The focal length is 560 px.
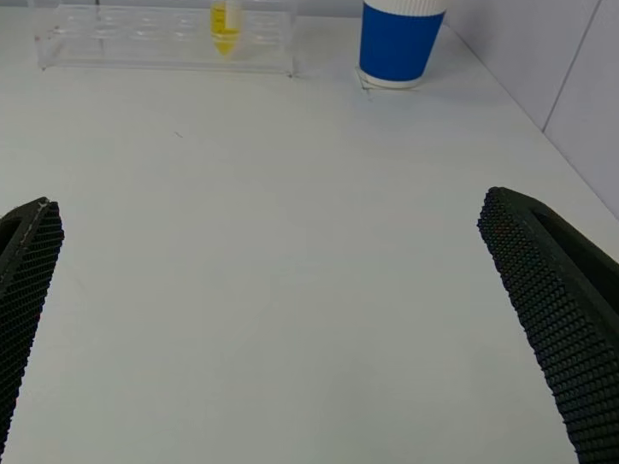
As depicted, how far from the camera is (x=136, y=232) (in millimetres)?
324

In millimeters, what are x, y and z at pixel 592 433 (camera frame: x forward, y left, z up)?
(93, -43, -31)

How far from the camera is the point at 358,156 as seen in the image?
1.380 feet

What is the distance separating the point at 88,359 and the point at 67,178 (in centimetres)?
15.5

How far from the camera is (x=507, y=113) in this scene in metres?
0.51

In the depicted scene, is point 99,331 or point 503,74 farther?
point 503,74

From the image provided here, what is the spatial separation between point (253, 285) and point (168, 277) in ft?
0.15

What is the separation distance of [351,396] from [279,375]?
0.112 ft

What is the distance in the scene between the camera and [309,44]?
0.59 metres

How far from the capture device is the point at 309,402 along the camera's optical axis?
0.25 meters

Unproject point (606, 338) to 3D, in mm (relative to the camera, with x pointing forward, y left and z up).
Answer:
(90, -44, -16)

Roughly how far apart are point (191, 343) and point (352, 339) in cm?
8.0

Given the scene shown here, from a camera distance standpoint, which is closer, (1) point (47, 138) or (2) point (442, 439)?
(2) point (442, 439)

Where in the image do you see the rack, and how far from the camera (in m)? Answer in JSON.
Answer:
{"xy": [161, 18], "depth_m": 0.602}

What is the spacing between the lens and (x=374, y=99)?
0.50 meters

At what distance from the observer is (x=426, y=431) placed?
0.814 feet

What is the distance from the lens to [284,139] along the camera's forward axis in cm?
42.9

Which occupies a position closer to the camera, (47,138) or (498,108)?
(47,138)
